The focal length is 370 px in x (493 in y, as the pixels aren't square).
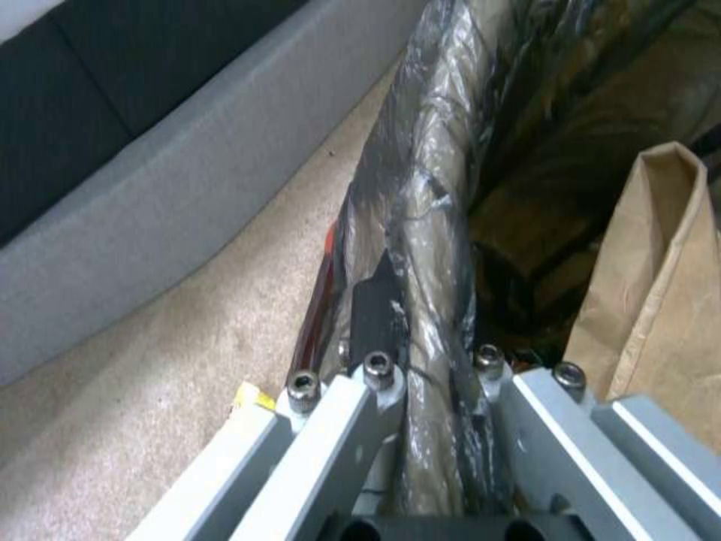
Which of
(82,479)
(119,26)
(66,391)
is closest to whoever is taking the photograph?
(119,26)

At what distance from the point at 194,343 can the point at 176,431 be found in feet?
0.347

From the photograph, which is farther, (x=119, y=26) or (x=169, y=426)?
(x=169, y=426)

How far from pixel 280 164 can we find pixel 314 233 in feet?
0.385

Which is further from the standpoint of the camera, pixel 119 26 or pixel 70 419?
pixel 70 419

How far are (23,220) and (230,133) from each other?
0.870 ft

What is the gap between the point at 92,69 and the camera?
0.416 m

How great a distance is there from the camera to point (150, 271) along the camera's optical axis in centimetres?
60.3

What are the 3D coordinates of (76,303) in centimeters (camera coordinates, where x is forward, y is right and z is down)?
(56.2, -43.1, 2.9)

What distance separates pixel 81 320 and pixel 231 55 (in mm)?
395

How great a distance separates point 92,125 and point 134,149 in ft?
0.171

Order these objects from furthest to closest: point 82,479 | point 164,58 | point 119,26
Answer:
point 82,479 → point 164,58 → point 119,26

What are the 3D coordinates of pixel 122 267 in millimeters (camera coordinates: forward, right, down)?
(568, -363, -12)

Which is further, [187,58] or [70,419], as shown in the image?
[70,419]

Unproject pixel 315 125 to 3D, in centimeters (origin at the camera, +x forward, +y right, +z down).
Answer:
(69.3, -8.3, -21.3)

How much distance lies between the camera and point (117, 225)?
1.696 ft

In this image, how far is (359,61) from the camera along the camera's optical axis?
2.317 ft

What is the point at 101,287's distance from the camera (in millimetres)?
569

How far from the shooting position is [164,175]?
0.520 m

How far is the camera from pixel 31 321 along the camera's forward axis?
54.0 cm

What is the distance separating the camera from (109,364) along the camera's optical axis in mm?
609

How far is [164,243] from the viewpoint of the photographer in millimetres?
586

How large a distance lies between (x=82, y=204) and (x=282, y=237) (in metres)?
0.287
